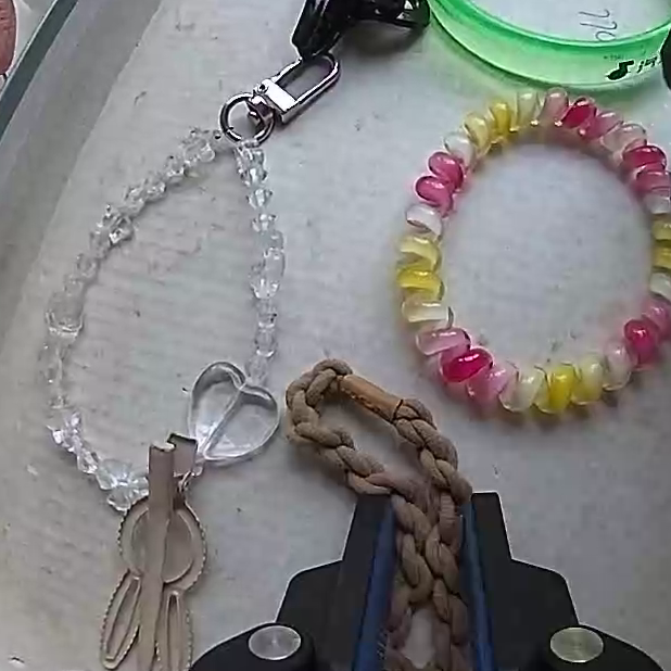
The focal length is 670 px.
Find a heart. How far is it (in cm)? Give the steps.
Position in the image: (235, 416)
Opposite edges: (197, 453), (253, 384)
Size in pixels = sqrt((253 - 197)**2 + (453 - 384)**2) = 89 px
Physical size ~ 1.9 cm
Depth = focal length * physical size / size in pixels = 670 * 1.9 / 89 = 14.3 cm
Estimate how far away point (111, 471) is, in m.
0.130
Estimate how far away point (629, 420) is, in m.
0.136
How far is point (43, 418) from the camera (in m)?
0.132
